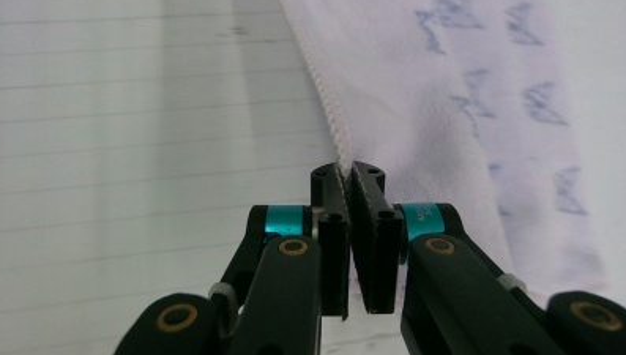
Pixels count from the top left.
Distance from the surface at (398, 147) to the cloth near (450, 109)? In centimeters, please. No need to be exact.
4cm.
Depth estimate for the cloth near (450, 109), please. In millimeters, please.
204mm.
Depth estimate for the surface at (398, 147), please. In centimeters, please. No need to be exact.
19cm.
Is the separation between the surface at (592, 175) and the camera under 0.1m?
No.
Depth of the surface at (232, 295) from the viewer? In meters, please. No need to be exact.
0.07m.
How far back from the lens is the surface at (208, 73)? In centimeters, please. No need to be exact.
20cm.
